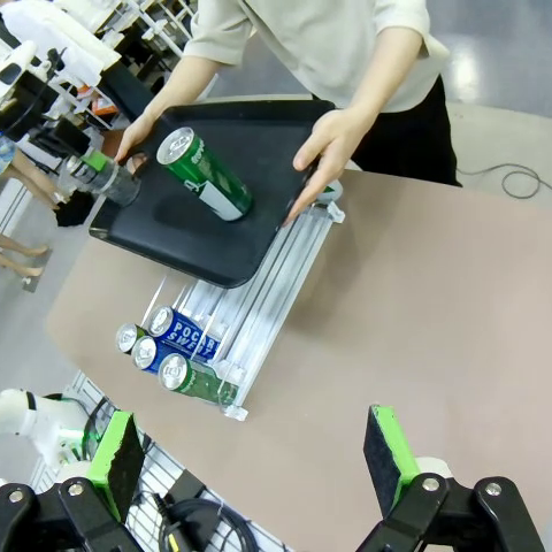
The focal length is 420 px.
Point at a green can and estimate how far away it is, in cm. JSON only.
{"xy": [183, 152], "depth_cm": 46.2}
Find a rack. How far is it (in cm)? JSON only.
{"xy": [246, 315], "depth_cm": 70.6}
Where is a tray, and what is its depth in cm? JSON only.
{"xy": [167, 227], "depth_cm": 64.4}
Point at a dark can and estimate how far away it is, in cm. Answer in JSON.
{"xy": [170, 327], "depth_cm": 60.4}
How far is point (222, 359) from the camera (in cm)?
69.6
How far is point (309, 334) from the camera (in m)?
0.637
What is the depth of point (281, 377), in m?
0.634
